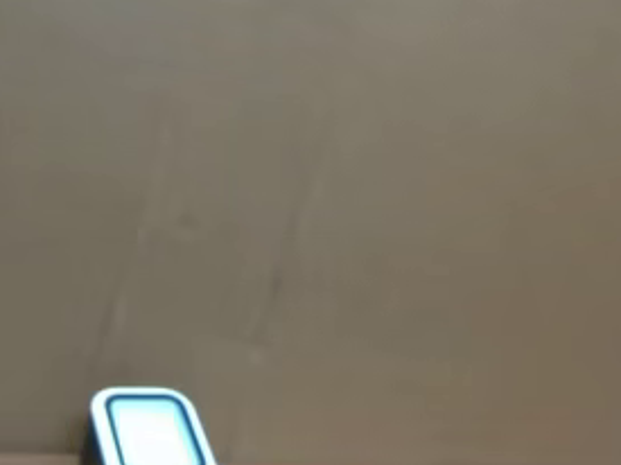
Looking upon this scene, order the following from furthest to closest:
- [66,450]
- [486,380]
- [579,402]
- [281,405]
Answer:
[579,402], [486,380], [281,405], [66,450]

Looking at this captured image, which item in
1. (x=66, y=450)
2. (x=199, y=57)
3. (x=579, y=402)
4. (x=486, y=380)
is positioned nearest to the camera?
(x=199, y=57)

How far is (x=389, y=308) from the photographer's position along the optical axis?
0.740 metres

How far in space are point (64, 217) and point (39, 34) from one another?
145 millimetres

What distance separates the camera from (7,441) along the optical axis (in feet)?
2.072

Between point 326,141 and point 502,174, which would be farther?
point 502,174

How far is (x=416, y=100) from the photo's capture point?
678 mm

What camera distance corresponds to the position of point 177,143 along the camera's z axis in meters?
0.609

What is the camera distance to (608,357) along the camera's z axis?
87.7 cm

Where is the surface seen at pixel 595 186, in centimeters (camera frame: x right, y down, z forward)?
(30.1, -4.9, 78.9)

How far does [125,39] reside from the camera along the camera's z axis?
56.8 cm

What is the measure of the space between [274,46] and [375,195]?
171 millimetres

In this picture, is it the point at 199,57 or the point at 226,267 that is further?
the point at 226,267

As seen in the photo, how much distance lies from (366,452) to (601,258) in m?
0.336

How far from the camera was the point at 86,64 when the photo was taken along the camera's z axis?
22.17 inches

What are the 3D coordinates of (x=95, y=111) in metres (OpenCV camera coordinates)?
(-0.171, -0.096, 0.577)

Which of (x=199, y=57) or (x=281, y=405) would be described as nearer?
(x=199, y=57)

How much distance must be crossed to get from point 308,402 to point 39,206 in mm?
328

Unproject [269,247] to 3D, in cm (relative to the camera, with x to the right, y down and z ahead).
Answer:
(-3.8, 1.4, 66.9)

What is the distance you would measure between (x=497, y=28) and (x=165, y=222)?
35.3 cm

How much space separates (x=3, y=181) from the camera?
22.32 inches

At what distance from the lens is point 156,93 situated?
590 mm

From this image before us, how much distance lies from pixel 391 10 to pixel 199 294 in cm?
30.2
